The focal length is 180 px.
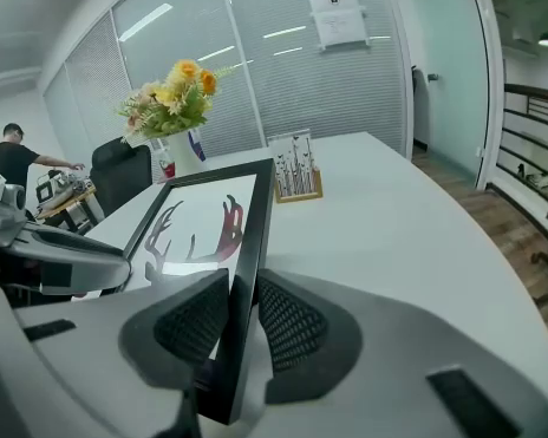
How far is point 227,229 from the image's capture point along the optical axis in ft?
0.459

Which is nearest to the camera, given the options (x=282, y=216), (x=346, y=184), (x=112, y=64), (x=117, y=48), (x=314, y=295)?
(x=314, y=295)

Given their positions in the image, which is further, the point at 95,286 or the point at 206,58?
the point at 206,58

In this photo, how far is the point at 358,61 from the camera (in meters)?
0.861

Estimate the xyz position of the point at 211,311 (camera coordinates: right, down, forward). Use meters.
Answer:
(-0.033, 0.052, 0.092)

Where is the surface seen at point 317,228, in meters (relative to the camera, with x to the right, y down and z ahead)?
(0.074, 0.017, 0.308)

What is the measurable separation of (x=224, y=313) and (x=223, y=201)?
0.090 metres

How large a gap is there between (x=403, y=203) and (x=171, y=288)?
1.234 feet

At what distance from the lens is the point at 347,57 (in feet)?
2.793

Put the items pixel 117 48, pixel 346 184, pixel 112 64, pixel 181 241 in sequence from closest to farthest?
pixel 181 241
pixel 346 184
pixel 117 48
pixel 112 64

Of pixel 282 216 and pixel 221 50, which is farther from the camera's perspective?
pixel 221 50

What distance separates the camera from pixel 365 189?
0.372 metres

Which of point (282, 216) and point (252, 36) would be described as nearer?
point (282, 216)

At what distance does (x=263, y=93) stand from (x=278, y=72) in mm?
179

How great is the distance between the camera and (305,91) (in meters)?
1.027

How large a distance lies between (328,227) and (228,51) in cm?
135.0

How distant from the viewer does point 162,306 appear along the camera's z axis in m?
0.064

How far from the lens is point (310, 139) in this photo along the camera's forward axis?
0.342 metres

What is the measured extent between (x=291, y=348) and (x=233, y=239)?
8.3cm

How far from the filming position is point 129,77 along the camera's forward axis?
97.0cm

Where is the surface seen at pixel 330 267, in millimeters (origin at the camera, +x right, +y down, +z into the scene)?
(76, 66, 242)

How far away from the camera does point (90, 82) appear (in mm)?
958

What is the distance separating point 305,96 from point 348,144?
69.9 centimetres
